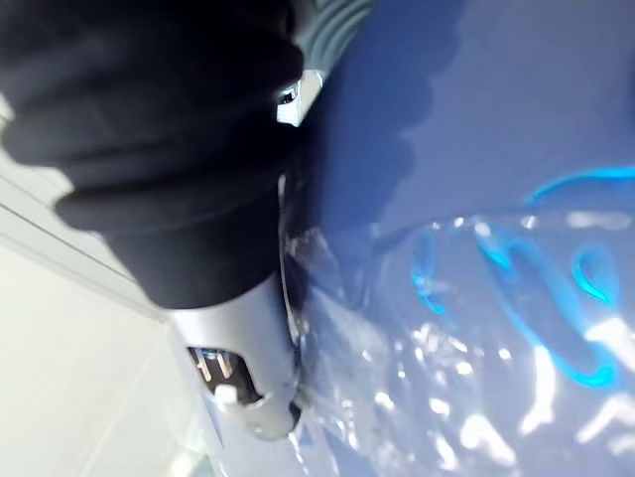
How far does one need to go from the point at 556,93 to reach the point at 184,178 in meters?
0.086

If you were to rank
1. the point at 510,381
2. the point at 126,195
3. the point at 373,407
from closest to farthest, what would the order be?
the point at 126,195 → the point at 510,381 → the point at 373,407

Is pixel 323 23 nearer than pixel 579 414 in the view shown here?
No

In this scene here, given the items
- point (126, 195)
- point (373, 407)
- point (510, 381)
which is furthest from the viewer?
point (373, 407)

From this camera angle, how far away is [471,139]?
0.314 feet

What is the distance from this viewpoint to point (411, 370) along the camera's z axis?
102 millimetres

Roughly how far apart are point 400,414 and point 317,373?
32 mm

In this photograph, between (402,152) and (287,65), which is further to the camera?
(402,152)

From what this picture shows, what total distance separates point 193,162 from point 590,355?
105 millimetres

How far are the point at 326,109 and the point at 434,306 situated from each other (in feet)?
0.220

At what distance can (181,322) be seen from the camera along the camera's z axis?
0.370ft

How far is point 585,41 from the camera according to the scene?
0.060 metres

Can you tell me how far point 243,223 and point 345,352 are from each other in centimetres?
6.3

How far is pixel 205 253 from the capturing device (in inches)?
3.50

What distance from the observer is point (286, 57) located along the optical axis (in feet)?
0.243

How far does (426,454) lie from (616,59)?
0.123 m

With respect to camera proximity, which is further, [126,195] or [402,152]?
[402,152]

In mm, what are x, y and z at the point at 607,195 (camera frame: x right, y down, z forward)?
(65, -12, 65)

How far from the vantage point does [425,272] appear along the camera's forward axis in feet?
0.340

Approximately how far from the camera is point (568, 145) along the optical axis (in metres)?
0.068

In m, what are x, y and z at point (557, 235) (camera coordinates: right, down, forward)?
(0.060, -0.004, 0.072)

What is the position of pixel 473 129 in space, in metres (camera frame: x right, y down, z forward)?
(0.049, -0.036, 0.090)

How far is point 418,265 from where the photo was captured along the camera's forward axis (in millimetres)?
109
